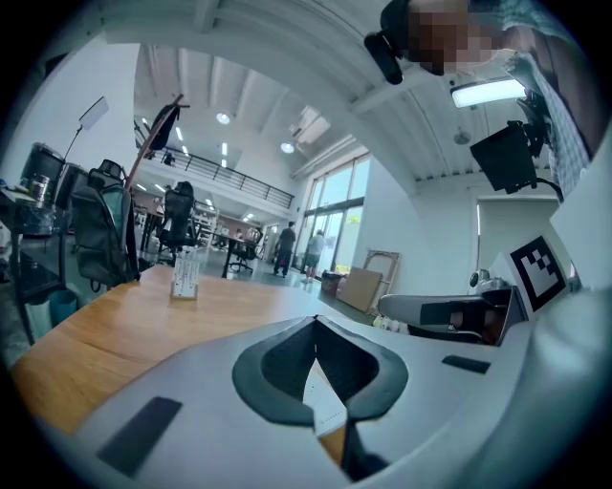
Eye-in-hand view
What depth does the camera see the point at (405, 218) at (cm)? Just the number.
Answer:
248.6
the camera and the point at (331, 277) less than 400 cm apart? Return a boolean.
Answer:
true
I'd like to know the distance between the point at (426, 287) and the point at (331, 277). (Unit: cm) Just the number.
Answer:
196.6
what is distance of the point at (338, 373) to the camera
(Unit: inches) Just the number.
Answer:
2.9
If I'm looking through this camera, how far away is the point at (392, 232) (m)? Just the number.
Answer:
2.659
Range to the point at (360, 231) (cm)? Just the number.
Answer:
329.8
